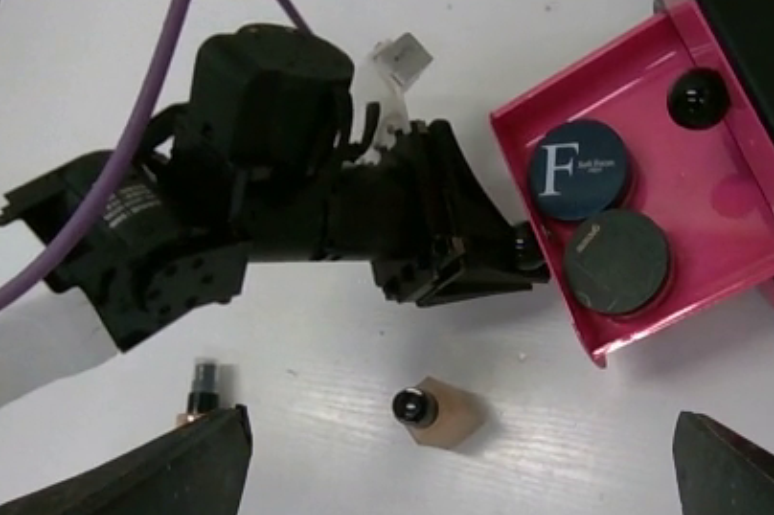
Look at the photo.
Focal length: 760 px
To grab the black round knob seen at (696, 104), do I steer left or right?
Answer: right
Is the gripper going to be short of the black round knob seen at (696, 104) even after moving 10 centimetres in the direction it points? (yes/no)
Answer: yes
